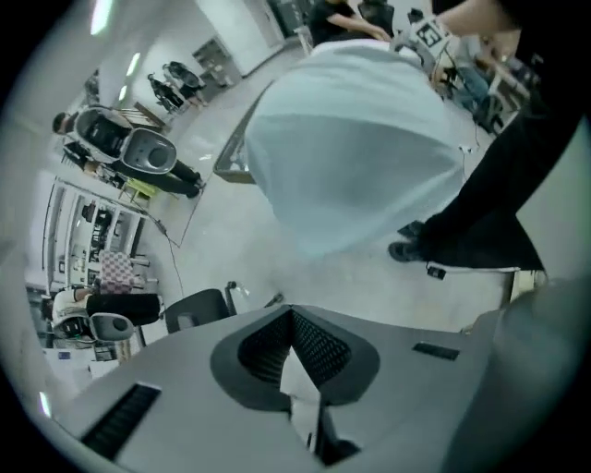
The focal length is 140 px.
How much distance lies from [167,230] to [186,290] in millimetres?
959

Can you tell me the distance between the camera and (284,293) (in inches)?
35.79

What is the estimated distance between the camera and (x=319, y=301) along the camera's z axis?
83.1cm

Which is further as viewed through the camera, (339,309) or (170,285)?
(170,285)

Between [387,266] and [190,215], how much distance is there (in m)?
1.957

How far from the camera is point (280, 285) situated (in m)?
0.931

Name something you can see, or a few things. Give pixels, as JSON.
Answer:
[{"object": "pillowcase", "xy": [359, 166]}]

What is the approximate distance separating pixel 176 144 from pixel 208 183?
7.671 ft

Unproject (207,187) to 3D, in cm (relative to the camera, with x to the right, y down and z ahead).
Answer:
(-99.1, -58.0, 143.3)

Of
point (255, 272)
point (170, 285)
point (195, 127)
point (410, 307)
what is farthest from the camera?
point (195, 127)

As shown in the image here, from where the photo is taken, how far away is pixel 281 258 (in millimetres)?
974

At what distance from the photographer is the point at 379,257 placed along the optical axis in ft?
2.571

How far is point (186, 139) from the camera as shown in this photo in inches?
82.51

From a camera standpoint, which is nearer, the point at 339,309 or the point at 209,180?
the point at 339,309

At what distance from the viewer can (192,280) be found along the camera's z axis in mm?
1209

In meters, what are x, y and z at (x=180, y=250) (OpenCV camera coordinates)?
(-1.298, 0.167, 1.363)

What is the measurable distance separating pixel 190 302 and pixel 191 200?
1.422 meters

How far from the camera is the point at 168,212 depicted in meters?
1.648
